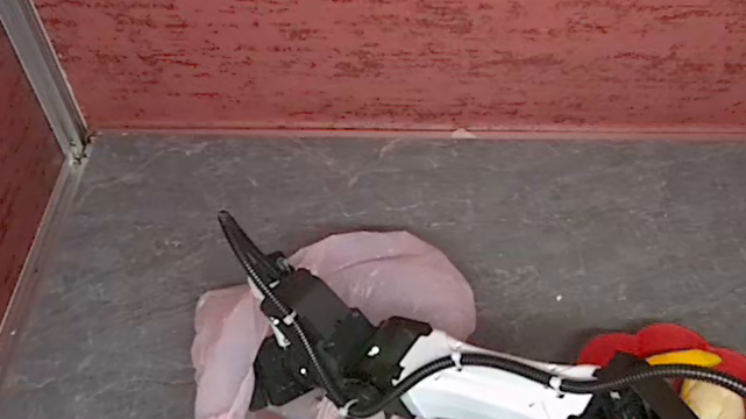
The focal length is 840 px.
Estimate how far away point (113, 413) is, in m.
0.963
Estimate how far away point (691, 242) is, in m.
1.123
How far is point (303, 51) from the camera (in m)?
1.156
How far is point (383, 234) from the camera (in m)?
1.024
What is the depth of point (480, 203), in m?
1.161
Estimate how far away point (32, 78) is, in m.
1.160
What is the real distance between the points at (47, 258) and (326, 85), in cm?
44.7
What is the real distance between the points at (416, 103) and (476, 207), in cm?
18.8
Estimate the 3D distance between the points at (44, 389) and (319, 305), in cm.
43.2
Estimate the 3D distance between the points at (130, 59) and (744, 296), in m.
0.883
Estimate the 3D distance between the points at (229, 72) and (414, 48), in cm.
26.5
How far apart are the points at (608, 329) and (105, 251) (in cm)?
65.6
